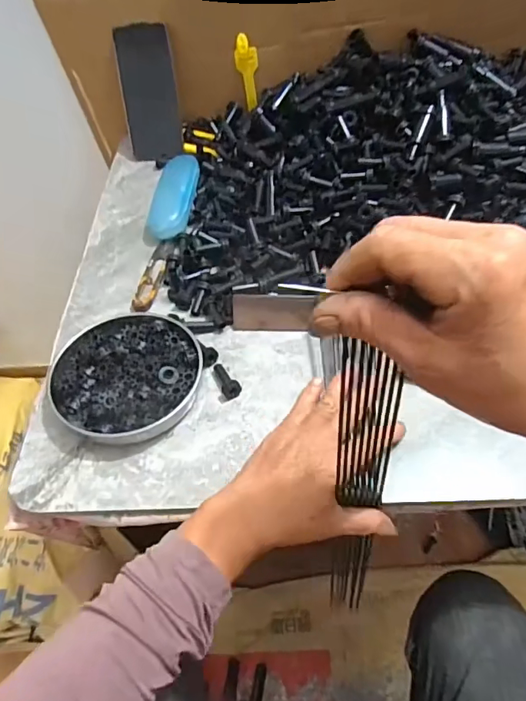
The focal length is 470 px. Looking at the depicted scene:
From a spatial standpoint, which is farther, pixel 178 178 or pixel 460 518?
pixel 460 518

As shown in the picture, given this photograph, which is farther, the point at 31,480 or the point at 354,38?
the point at 354,38

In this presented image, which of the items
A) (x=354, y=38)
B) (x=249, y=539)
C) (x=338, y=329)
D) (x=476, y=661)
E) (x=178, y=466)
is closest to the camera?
(x=338, y=329)

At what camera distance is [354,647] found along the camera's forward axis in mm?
998

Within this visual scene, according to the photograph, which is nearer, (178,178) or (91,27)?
(178,178)

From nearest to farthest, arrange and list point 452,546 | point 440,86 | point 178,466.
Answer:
point 178,466, point 440,86, point 452,546

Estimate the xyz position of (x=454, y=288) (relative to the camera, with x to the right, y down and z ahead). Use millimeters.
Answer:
(69, -22, 171)

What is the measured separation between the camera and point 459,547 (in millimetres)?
1106

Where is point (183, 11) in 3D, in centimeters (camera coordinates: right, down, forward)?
(-12.1, -51.4, 71.4)

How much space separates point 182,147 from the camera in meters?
0.712

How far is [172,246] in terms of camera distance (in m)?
0.586

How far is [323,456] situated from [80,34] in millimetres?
723

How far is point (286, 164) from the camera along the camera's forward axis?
1.961 feet

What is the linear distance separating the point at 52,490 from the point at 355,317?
33.0 centimetres

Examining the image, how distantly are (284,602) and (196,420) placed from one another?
2.531 feet

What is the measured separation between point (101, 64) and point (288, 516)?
742 millimetres

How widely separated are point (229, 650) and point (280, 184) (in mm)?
934

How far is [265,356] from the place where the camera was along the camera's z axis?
18.80 inches

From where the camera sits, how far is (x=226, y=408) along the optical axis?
1.454 ft

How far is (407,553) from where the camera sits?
1093 millimetres

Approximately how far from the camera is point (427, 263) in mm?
174

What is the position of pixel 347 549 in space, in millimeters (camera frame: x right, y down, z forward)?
(191, 452, 1067)

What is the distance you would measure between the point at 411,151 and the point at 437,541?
36.02 inches
